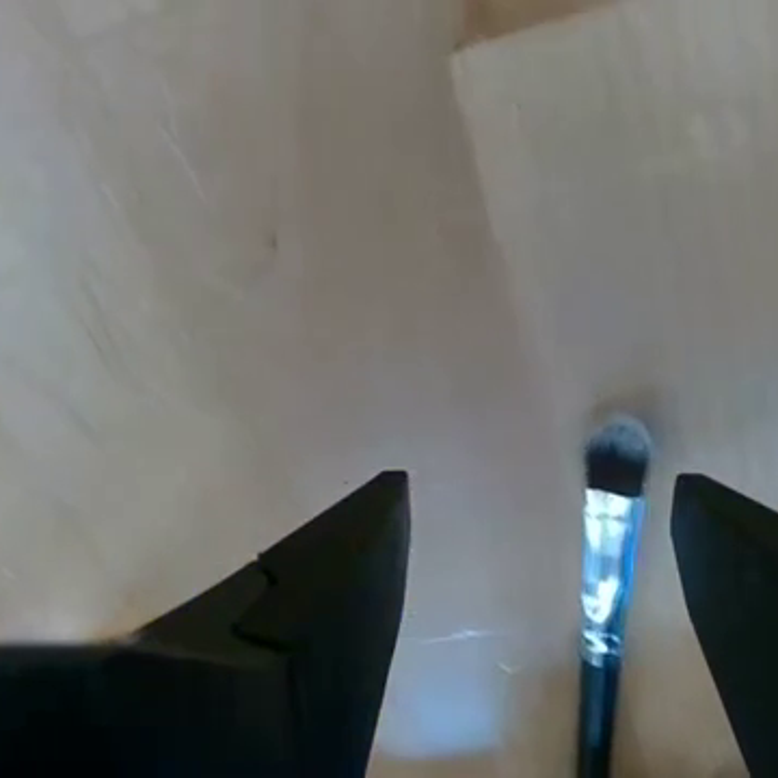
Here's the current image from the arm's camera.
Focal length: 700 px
Ignoring sideways offset, the thin brush @ x=606, y=567 is ahead of the fingertips along the gripper's pointing direction by 0.012m.
In the photo, the thin brush @ x=606, y=567 is found to the right of the gripper.
